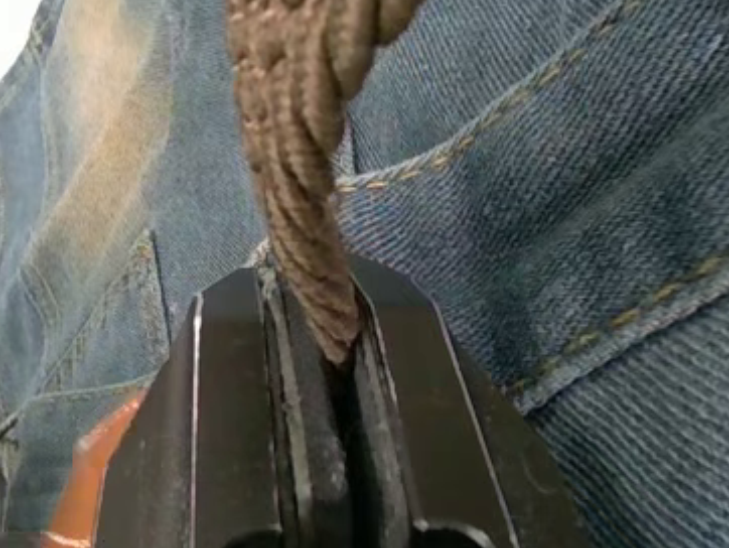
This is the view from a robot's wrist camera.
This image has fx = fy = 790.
Say how much deeper the surface at [478, 85] sits than the braided belt seen at [307, 91].
Answer: 1.9 inches
Measure the straight-line distance from the surface at [413, 250] to the surface at [450, 337].
Answer: 1.5 inches
If you measured straight from the surface at [478, 85] to the braided belt seen at [307, 91] with a ruler, what would you get?
Answer: 2.1 inches
For this image, determine the depth of the surface at [450, 337].
Answer: 3.0 inches
Which object, the surface at [649, 144] or the surface at [369, 218], has more distance to the camera?
Answer: the surface at [369, 218]
Tell me if the surface at [413, 250] is beyond 7 inches from the camera. Return a boolean.
Answer: false
Please determine how far apart the surface at [369, 218] and the surface at [587, 140] are.
Answer: 1.4 inches
Identify whichever of the surface at [587, 140] and the surface at [190, 9] lies farther from the camera.
Answer: the surface at [190, 9]
